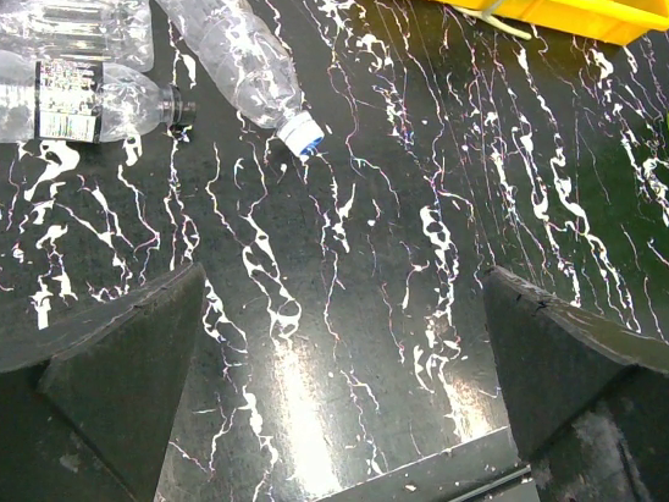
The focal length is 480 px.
The true length of the dark label, not its pixel size, is 5.4cm.
The true width of the white cap located at (300, 134) is 3.0cm.
In terms of distance to the camera, between the dark label and the white cap located at (300, 134) the larger belongs to the white cap.
The camera sees the bottle located at (249, 65) at a depth of 37.2cm.
